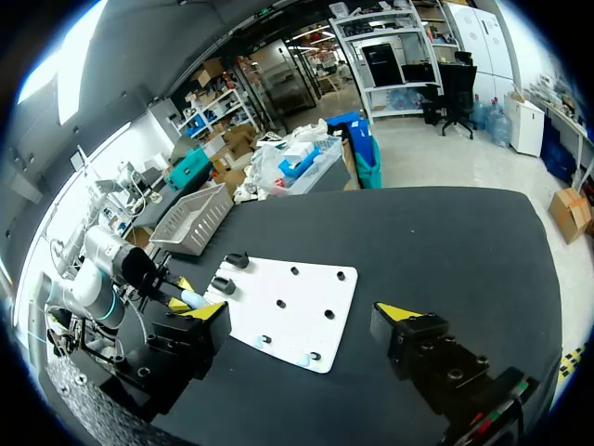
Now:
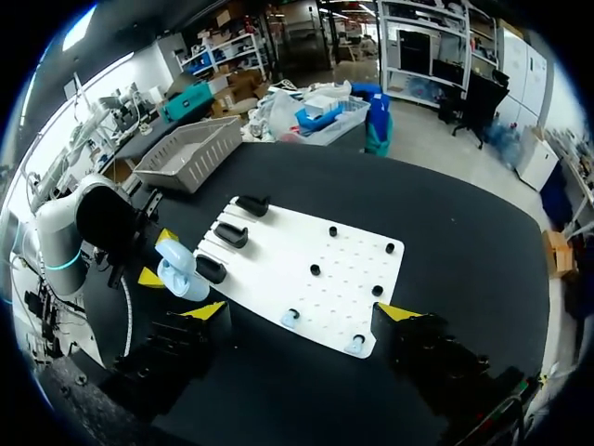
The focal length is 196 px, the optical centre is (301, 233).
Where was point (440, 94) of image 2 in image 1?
[419, 98]
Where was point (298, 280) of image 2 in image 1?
[269, 312]
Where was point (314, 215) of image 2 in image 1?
[281, 259]
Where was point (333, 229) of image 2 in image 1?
[294, 268]
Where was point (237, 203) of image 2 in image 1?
[226, 260]
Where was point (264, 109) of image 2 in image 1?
[256, 165]
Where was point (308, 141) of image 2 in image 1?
[289, 191]
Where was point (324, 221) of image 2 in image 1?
[288, 263]
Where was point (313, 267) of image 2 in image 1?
[278, 301]
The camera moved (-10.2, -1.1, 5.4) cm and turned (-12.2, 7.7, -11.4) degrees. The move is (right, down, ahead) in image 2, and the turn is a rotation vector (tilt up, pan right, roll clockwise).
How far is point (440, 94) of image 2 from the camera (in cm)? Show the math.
Match in image 1: (419, 98)
Lens distortion: too large to triangulate
Depth ≈ 163.5 cm
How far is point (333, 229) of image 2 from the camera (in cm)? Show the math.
Match in image 1: (294, 268)
Lens distortion: small
Without the rotation = (294, 268) rotated by (12.2, -7.7, 11.4) degrees = (265, 222)
Shift in x = 265 - 333 = -68 px
Pixels from centre = 265 - 301 = -36 px
Depth = (focal length × move right - pixels from centre × move ahead) / shift = (196 × (-10.2) - (-36) × 5.4) / (-68) = (-1999.2 - (-194.4)) / (-68) = -1804.8 / (-68) = 26.5 cm
